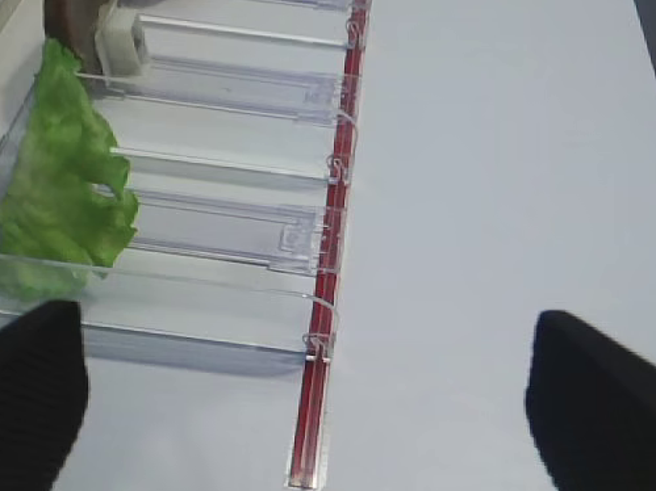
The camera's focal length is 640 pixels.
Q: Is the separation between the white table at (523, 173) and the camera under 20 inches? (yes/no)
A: Yes.
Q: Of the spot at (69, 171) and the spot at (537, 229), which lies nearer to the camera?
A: The spot at (69, 171).
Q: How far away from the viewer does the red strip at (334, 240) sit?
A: Around 13.3 inches.
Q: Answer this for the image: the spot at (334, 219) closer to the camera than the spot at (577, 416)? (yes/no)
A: No.
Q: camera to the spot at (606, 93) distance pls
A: Around 16.4 inches.
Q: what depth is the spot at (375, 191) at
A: Around 14.1 inches.
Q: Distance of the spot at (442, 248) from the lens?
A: Around 13.4 inches.
